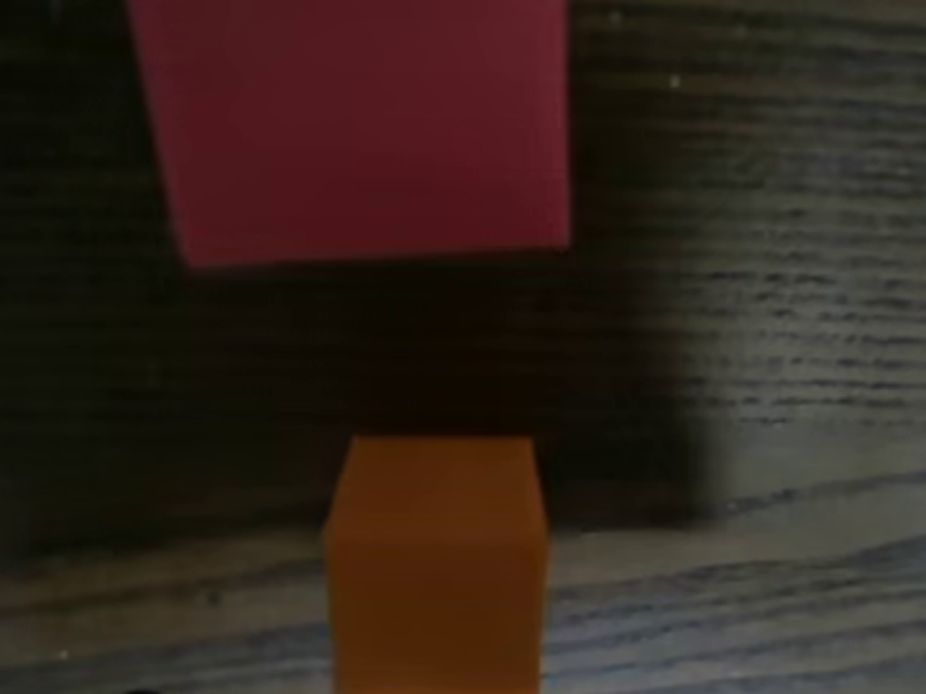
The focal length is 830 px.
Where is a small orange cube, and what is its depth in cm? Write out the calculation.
Location: (438, 528)
Edge pixels: (328, 571), (546, 571)
Apparent size = 546 - 328 = 218 px
Real size ≈ 2.5 cm
Depth = focal length * real size / apparent size = 830 * 2.5 / 218 = 9.5 cm
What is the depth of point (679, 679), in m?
0.14
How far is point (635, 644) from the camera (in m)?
0.13
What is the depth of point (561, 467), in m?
0.12
